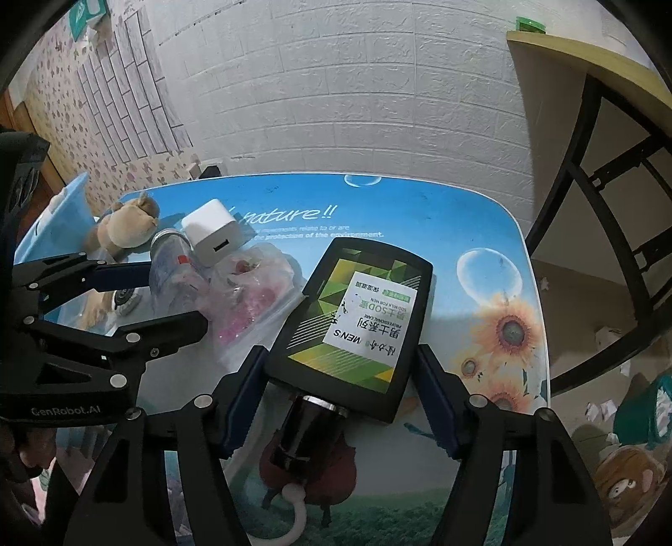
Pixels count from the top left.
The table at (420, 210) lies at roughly 7 inches from the camera.
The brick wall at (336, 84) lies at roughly 17 inches from the camera.
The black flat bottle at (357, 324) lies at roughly 4 inches from the camera.
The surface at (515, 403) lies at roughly 4 inches from the camera.
